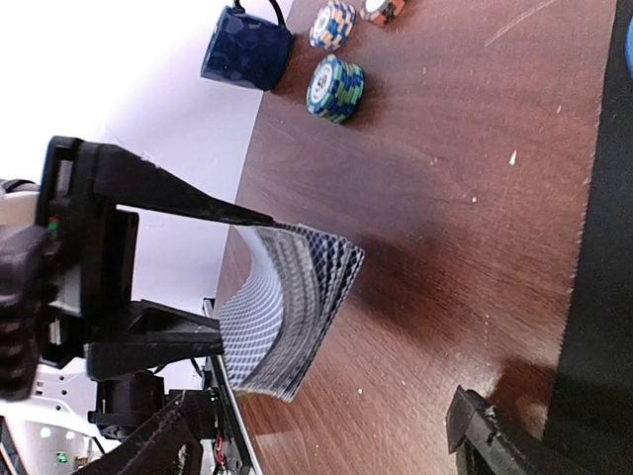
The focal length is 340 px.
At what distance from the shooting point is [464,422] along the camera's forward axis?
0.081 meters

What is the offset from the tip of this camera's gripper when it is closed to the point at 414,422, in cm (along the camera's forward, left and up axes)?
(2.8, -3.7, -2.3)

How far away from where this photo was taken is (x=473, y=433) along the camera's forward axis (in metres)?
0.075

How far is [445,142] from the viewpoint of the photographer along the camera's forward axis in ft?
0.429

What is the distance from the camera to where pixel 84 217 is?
0.104 m

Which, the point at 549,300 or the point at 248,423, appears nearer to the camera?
the point at 549,300

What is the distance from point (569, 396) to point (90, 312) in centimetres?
17.3

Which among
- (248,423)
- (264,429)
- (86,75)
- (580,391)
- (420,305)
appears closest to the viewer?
(580,391)

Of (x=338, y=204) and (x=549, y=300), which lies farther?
(x=338, y=204)

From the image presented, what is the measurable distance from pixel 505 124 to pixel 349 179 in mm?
103

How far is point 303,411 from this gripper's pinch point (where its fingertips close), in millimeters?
127

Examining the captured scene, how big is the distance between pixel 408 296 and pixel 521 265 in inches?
2.13

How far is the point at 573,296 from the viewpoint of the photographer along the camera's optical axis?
0.075 metres

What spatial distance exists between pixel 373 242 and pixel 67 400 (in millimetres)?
335

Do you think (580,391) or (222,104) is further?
(222,104)

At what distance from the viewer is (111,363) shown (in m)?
0.113

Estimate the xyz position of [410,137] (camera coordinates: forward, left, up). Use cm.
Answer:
(15.0, -4.2, 4.6)

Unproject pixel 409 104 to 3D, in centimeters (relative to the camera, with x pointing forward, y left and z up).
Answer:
(15.4, -4.4, 6.4)

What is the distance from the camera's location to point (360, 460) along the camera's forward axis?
144 millimetres

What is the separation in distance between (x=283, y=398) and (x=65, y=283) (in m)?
0.094

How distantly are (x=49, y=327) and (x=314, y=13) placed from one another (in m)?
0.343

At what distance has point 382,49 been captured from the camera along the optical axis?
180mm

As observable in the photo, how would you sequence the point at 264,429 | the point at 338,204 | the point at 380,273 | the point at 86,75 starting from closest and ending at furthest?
1. the point at 380,273
2. the point at 338,204
3. the point at 264,429
4. the point at 86,75

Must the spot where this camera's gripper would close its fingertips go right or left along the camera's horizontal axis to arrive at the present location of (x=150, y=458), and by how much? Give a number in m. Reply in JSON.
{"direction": "left", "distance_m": 0.042}

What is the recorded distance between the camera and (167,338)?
0.129m

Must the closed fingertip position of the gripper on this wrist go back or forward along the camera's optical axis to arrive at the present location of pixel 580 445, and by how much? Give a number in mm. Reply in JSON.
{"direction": "back", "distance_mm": 32}

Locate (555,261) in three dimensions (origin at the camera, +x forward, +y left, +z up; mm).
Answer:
(84, -70, -8)
